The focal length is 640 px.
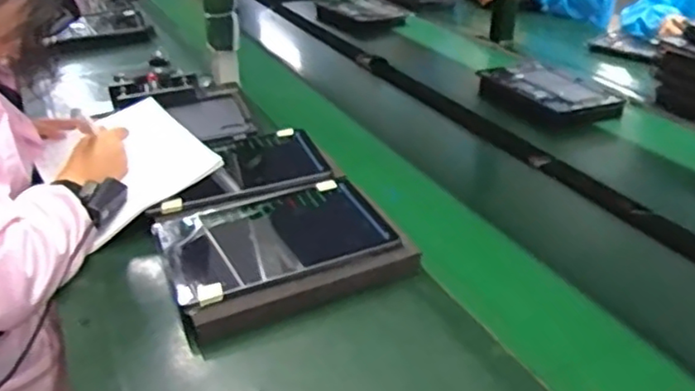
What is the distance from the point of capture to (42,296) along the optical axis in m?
0.694

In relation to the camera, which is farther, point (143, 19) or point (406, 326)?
point (143, 19)

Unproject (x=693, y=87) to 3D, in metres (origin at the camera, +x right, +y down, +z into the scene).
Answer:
(0.618, -0.193, 1.144)

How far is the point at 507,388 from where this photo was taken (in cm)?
59.8

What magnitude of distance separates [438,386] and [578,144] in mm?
746

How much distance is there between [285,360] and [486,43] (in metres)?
1.140

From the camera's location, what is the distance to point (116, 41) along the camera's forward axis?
150.7 cm

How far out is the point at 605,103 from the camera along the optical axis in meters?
1.152

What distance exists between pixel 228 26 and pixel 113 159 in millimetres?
425

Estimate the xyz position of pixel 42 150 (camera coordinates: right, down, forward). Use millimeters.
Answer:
(-461, -68, 970)

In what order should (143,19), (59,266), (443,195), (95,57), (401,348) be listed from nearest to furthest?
(401,348), (59,266), (443,195), (95,57), (143,19)

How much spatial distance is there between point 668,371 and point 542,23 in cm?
140.0

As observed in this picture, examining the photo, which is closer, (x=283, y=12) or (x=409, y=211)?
(x=409, y=211)

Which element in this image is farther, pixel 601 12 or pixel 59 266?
pixel 601 12

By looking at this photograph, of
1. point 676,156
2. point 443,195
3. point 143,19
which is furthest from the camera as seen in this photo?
point 143,19

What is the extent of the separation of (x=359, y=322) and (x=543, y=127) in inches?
28.23

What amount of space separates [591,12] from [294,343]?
4.962 feet

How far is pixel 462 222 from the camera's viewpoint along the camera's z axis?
0.860 metres

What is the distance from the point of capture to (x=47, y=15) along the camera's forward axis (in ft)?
2.584

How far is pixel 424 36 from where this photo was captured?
1715 millimetres

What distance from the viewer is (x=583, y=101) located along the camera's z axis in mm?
1152

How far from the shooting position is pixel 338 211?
801 mm

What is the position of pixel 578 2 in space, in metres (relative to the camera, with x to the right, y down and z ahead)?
(0.648, -0.539, 1.798)
